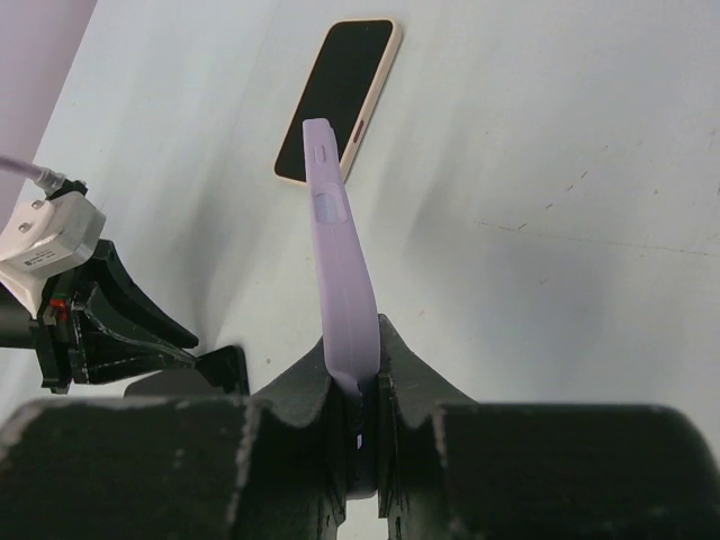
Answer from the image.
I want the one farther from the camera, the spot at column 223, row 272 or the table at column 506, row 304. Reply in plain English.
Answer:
The spot at column 223, row 272, it's more distant.
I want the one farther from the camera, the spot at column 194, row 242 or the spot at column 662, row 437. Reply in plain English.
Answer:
The spot at column 194, row 242, it's more distant.
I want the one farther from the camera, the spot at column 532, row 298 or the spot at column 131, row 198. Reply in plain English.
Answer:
The spot at column 131, row 198, it's more distant.
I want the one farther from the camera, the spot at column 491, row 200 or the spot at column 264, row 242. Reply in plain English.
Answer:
The spot at column 264, row 242, it's more distant.
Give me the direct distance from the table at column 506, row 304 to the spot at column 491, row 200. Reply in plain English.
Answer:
About 6.9 cm, straight-line.
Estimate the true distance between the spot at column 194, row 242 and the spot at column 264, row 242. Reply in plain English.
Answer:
That's roughly 9.5 cm.
